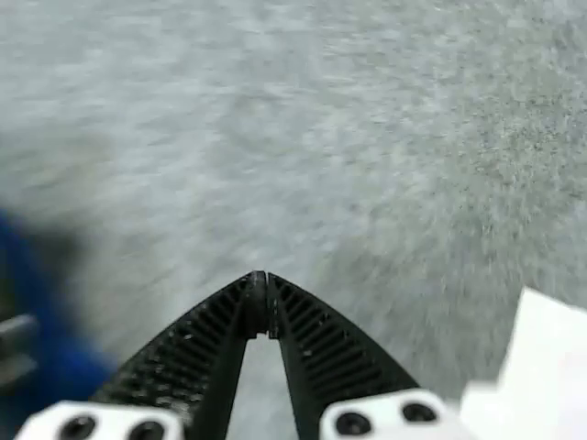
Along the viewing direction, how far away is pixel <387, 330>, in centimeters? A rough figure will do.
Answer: 14
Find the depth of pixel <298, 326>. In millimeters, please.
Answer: 105
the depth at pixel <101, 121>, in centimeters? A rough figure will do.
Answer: 19
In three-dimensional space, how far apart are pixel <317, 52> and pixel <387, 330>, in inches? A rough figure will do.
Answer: 5
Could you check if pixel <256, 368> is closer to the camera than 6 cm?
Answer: No
